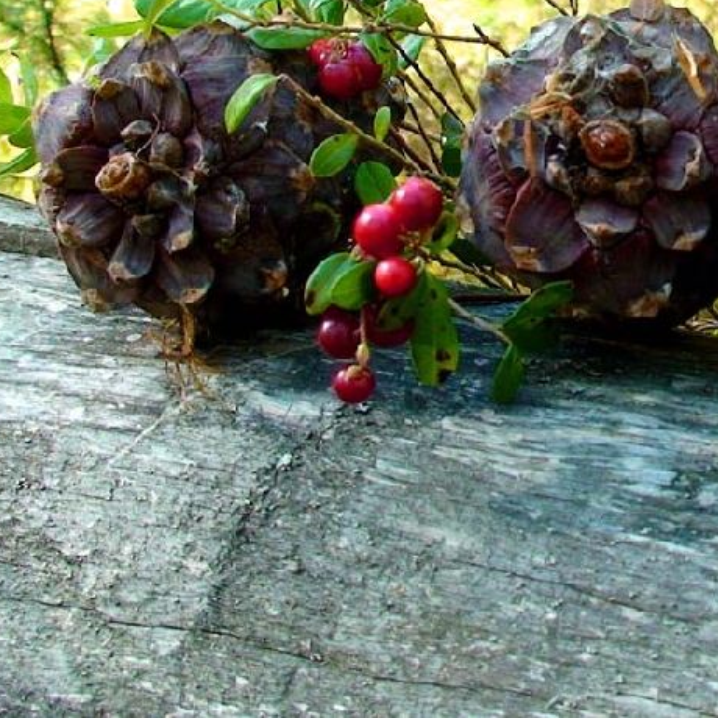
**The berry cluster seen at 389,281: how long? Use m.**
About 0.040 m

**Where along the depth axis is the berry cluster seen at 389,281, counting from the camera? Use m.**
About 0.321 m

